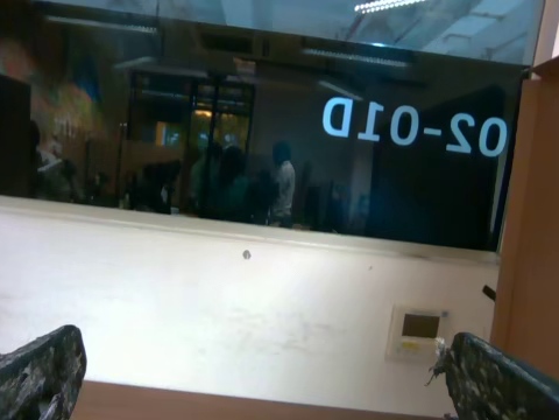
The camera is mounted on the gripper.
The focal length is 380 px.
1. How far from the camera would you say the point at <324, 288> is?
approx. 840 millimetres
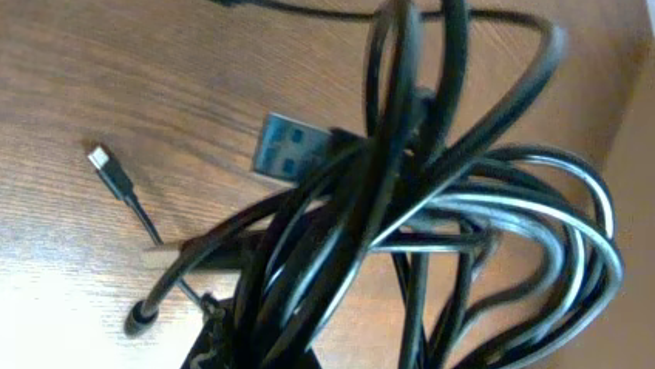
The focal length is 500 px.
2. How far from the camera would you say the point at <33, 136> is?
approx. 173 millimetres
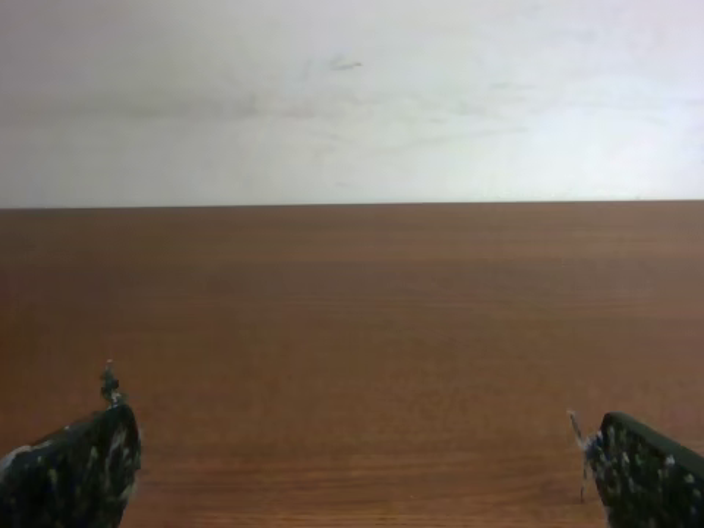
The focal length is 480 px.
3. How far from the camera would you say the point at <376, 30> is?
approx. 521 millimetres
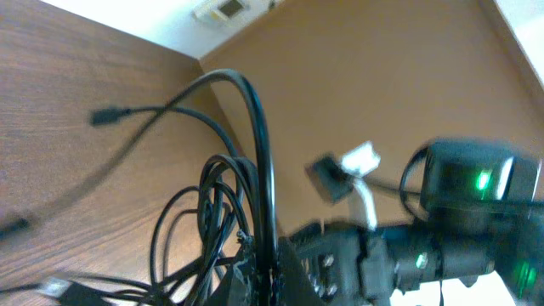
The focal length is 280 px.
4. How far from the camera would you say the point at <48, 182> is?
approx. 350 millimetres
